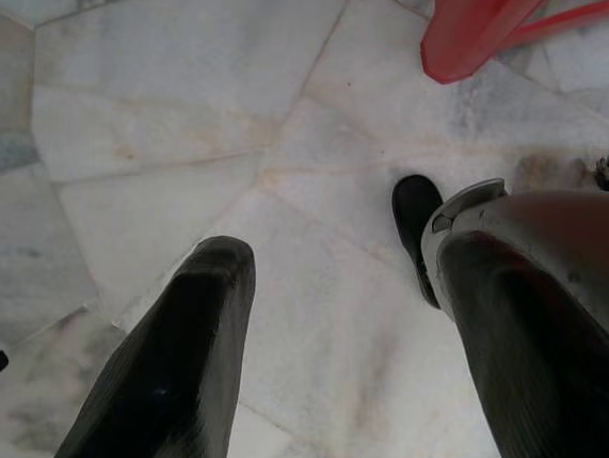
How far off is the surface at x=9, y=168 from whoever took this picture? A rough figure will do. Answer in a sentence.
Judging by eye, the surface at x=9, y=168 is 706 millimeters from the camera.

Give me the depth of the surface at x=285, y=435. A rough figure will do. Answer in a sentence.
The distance from the camera to the surface at x=285, y=435 comes out to 699 millimeters.

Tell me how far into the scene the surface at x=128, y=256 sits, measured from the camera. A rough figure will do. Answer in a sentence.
The camera sees the surface at x=128, y=256 at a depth of 696 millimeters.

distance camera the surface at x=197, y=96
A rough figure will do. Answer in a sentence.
The estimated depth of the surface at x=197, y=96 from the camera is 648 millimeters.

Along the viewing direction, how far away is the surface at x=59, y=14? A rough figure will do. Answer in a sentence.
The distance from the camera to the surface at x=59, y=14 is 658 millimeters.

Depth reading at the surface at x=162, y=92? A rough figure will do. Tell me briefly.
The camera depth at the surface at x=162, y=92 is 654 millimeters.

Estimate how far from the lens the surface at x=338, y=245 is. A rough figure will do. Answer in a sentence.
From the viewpoint of this photo, the surface at x=338, y=245 is 648 millimeters away.

